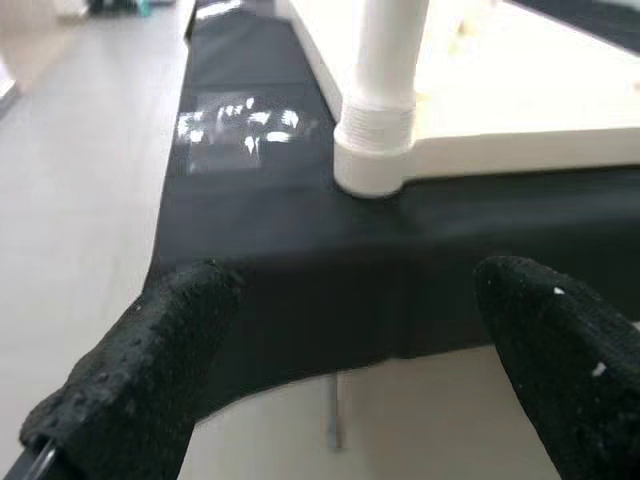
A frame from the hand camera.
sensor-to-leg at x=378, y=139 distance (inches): 8.9
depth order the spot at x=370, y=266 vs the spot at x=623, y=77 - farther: spot at x=623, y=77
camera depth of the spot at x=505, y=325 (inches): 3.4
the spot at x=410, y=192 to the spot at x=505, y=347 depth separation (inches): 6.8
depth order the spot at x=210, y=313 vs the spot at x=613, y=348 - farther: spot at x=210, y=313
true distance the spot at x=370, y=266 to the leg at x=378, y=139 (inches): 2.8
